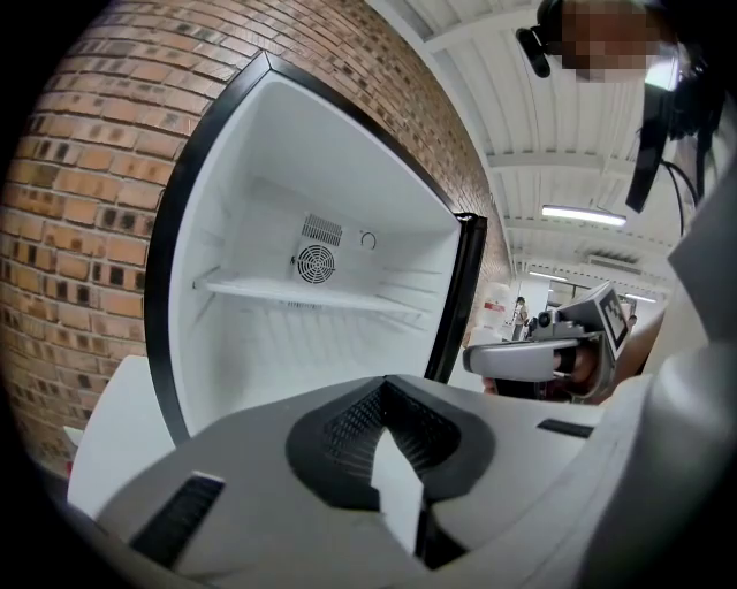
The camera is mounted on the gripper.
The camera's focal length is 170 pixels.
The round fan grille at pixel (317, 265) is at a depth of 37.1 centimetres.
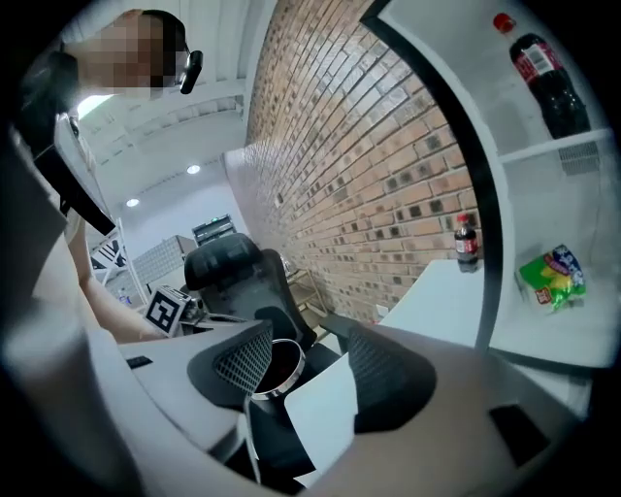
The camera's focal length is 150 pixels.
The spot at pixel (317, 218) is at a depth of 100.1 centimetres.
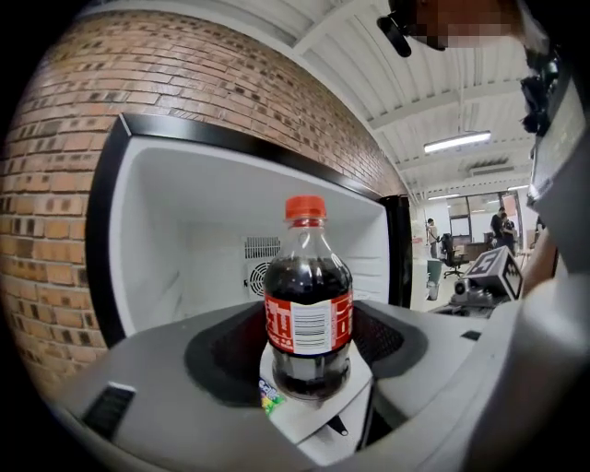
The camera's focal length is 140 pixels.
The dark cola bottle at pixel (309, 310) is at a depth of 8.1 centimetres.
